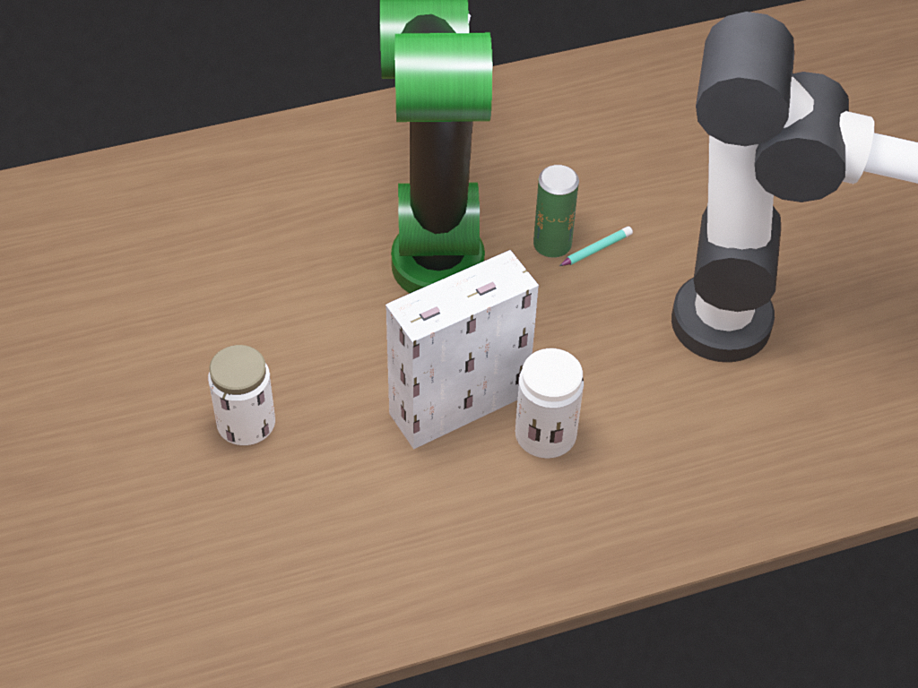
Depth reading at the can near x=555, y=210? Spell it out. two hundred five centimetres
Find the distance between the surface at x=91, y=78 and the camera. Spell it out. three hundred fifty-eight centimetres
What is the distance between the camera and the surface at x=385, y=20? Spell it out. one hundred eighty-three centimetres
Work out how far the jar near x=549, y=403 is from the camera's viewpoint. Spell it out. one hundred eighty-three centimetres
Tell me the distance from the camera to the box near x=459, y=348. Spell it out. one hundred eighty-two centimetres
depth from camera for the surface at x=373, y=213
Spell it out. two hundred seventeen centimetres
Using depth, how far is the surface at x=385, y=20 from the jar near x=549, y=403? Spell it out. forty-nine centimetres
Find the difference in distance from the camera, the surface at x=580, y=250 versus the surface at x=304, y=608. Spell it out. thirty-three centimetres
